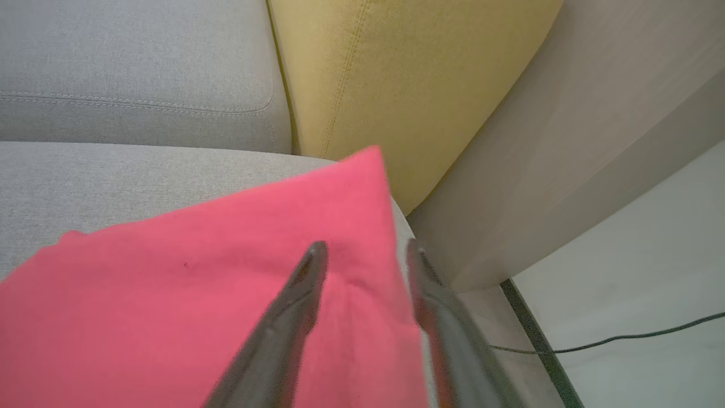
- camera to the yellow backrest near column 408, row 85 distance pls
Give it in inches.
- Approx. 14.9 inches.
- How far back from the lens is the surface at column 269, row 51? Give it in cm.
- Approx. 52.3 centimeters.
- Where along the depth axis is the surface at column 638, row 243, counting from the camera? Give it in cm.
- Approx. 54.7 centimeters.
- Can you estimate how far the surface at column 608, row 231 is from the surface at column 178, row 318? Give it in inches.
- Approx. 30.5 inches.
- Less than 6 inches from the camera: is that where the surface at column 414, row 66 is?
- No.
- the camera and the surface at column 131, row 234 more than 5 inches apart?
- Yes.
